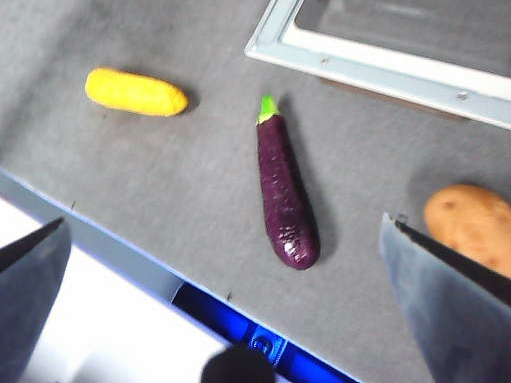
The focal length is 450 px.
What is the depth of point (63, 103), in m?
0.580
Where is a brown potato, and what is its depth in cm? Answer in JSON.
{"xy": [469, 218], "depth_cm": 33.0}
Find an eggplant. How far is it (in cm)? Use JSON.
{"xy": [289, 220], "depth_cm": 39.1}
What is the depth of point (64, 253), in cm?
12.1
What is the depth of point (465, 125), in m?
0.402
